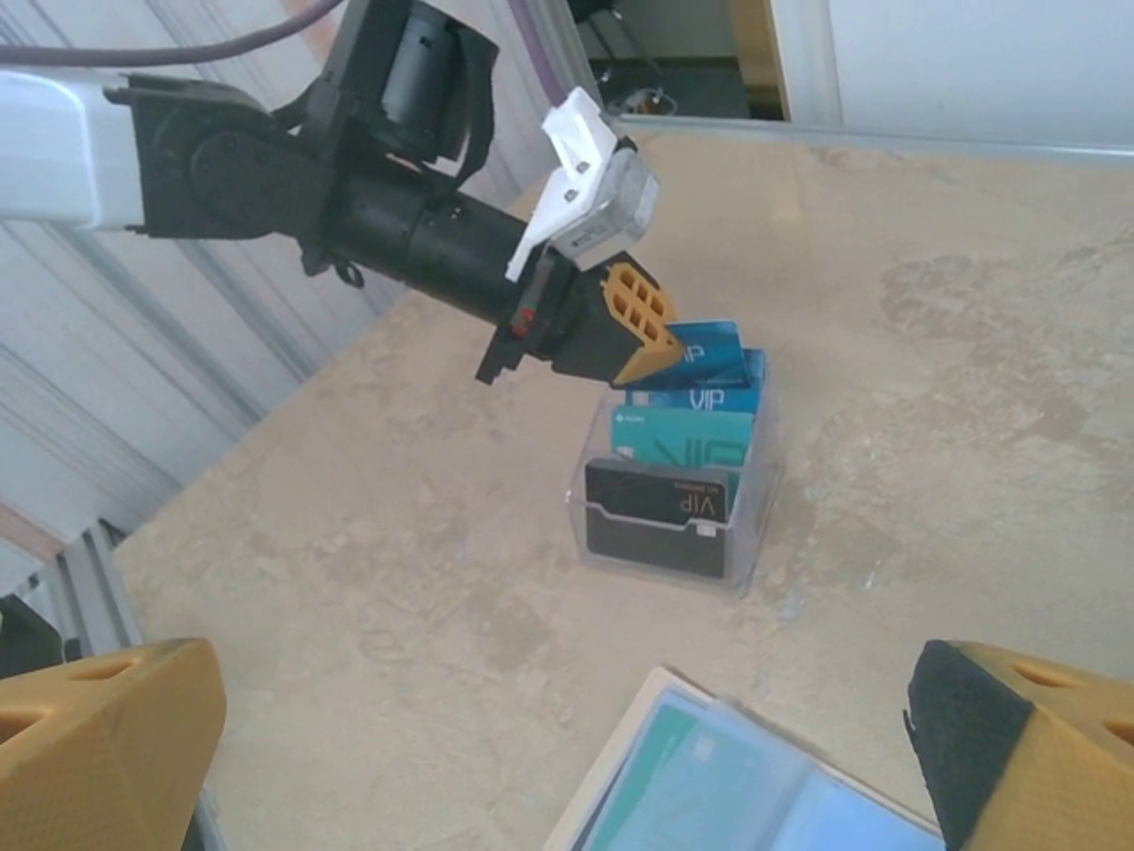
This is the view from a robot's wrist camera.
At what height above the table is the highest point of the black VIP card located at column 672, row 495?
approximately 5.1 cm
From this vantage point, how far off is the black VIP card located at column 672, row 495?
approximately 38.7 cm
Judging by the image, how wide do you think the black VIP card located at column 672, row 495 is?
approximately 2.9 cm
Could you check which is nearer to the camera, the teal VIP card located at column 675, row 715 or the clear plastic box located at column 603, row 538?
the teal VIP card
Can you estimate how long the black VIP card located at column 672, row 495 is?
approximately 8.4 cm
